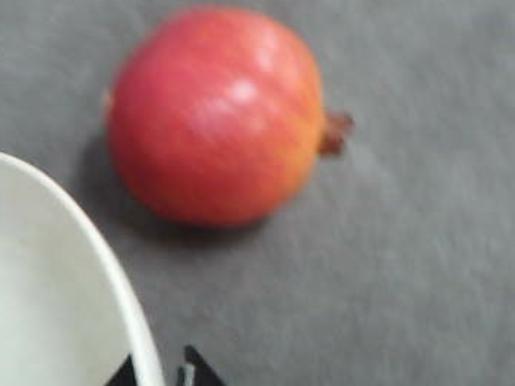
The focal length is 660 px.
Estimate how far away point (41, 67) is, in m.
0.34
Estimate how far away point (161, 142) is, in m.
0.23
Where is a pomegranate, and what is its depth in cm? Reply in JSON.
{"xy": [221, 127], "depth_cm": 22.0}
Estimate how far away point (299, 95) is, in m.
0.23
